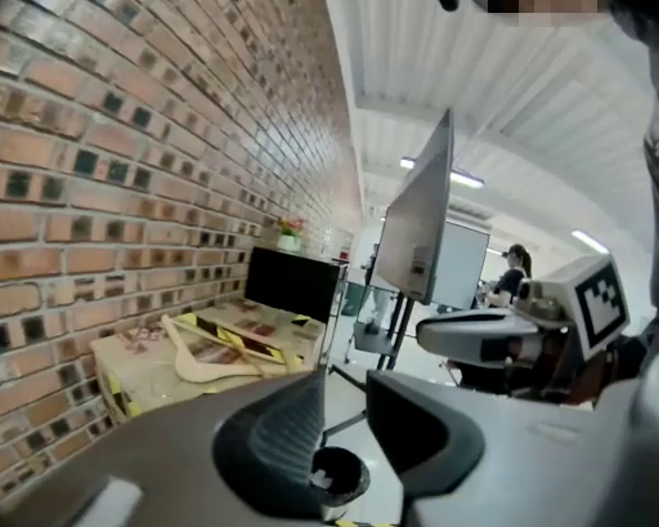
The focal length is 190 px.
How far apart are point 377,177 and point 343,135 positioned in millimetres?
2382

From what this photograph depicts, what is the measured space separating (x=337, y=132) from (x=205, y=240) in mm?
1546

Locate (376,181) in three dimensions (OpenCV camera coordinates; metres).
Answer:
(0.997, -1.804, 4.016)

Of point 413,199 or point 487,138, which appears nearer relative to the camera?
point 413,199

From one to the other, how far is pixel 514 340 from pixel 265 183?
92.9 cm

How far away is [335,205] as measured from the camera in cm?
216.3

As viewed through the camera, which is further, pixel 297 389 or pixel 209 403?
pixel 297 389

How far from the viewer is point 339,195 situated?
222.5cm

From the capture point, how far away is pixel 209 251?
60.2 centimetres

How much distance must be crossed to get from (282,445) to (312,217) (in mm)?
1539

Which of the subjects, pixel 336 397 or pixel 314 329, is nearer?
pixel 314 329

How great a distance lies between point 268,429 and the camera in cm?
5.6

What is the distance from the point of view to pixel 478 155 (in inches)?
89.64

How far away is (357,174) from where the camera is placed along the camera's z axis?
305.9cm

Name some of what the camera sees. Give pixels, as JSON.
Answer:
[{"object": "hanger", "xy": [204, 357]}]

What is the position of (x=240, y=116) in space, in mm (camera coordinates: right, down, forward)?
(-304, -499, 553)

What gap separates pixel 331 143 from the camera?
1501mm

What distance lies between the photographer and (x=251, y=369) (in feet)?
1.22
